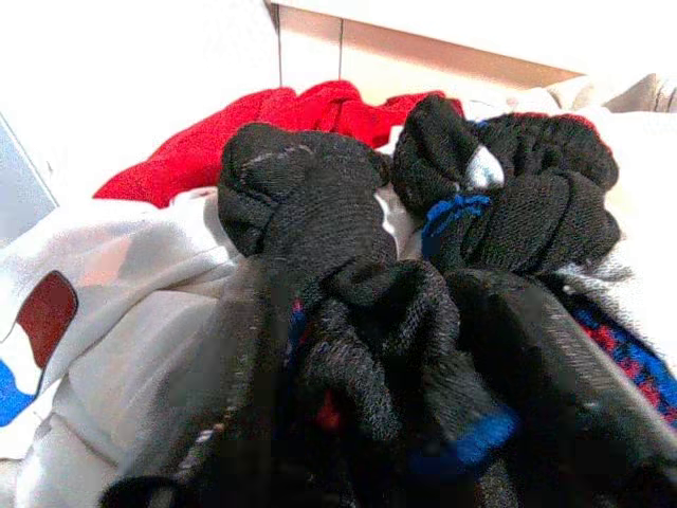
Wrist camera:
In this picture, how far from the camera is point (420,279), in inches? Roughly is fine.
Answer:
3 inches.
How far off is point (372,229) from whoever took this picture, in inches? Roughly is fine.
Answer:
5 inches.
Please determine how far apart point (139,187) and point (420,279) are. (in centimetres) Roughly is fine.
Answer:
18 centimetres.
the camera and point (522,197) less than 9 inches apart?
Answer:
Yes.
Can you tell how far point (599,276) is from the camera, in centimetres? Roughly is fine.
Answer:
10 centimetres.
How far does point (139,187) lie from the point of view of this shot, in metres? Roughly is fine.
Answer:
0.21 metres.
